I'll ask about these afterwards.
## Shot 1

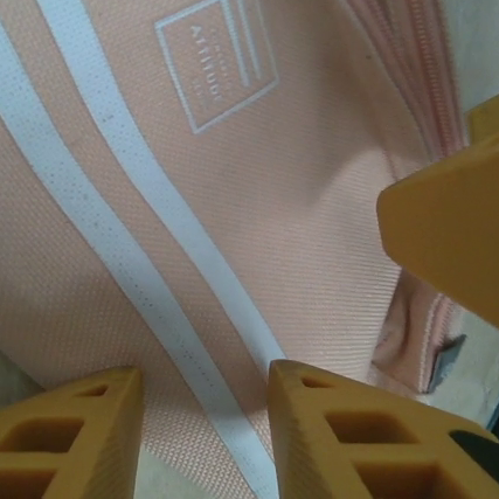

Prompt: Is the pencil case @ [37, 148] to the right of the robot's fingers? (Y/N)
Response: N

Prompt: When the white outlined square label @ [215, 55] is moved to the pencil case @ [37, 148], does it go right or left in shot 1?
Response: left

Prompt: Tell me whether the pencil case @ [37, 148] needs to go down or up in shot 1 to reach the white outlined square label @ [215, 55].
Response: up

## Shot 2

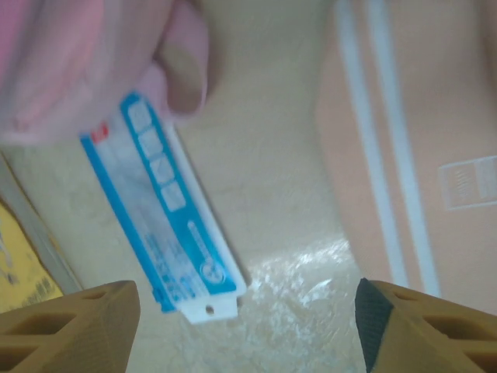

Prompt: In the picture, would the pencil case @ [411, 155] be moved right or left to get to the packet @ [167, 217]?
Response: left

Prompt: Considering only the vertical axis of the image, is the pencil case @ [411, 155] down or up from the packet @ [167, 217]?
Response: up

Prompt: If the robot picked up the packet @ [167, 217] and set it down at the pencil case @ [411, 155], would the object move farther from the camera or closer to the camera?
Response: closer

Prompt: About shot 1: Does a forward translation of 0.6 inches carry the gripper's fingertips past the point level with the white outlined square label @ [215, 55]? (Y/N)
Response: N

